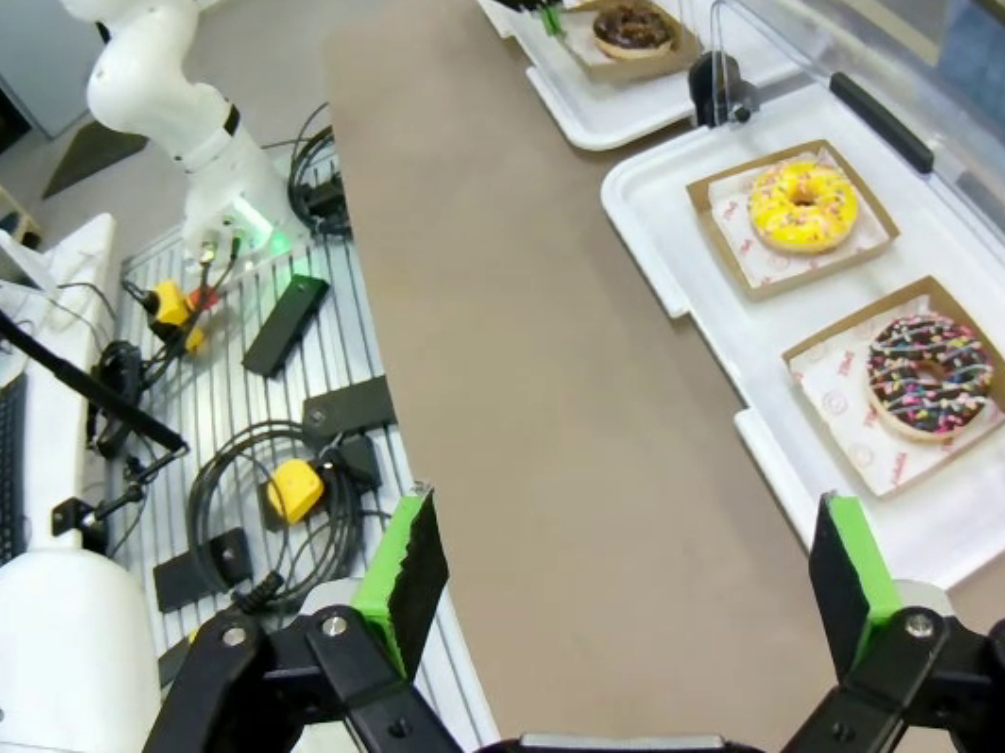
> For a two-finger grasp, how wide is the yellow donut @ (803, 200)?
Close to 90 mm.
